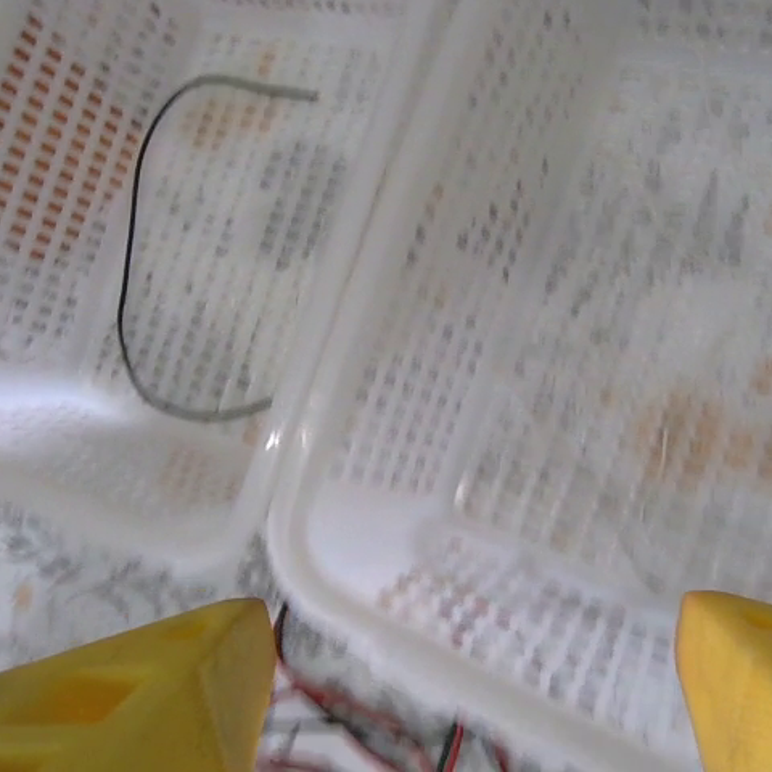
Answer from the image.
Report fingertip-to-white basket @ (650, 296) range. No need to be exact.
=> Something like 26 cm.
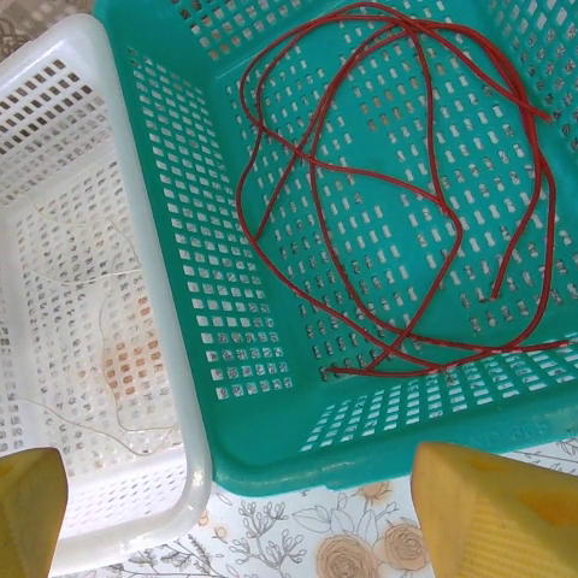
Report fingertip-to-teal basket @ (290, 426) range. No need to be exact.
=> Something like 18 cm.
